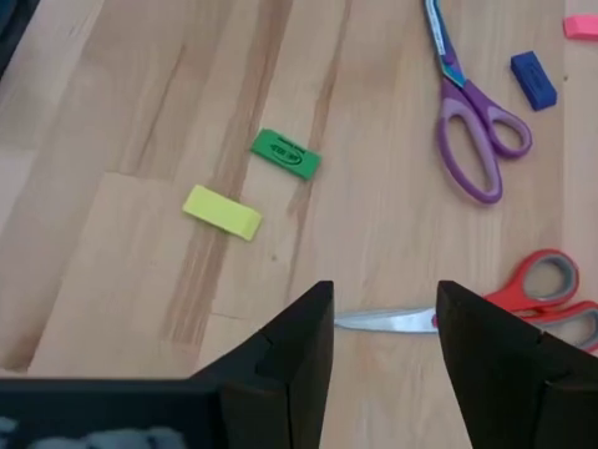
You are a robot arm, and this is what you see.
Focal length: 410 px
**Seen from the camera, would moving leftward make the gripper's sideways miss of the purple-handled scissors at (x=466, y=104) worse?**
Yes

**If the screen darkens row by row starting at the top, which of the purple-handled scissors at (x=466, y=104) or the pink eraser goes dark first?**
The pink eraser

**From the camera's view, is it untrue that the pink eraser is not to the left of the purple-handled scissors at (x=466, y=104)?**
No

